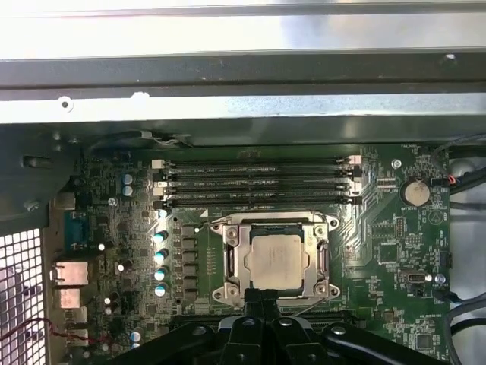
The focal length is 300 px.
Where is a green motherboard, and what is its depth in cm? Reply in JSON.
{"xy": [395, 259], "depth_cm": 24.4}
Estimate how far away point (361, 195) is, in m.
0.241
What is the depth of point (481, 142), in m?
0.248
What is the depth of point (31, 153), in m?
0.154
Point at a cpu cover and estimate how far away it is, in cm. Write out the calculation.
Position in the image: (239, 262)
Opposite edges: (223, 261), (328, 257)
Size in the image = √((328 − 223)² + (261 − 257)²) = 105 px
Real size ≈ 8.3 cm
Depth = focal length × real size ÷ size in the image = 300 × 8.3 ÷ 105 = 23.7 cm
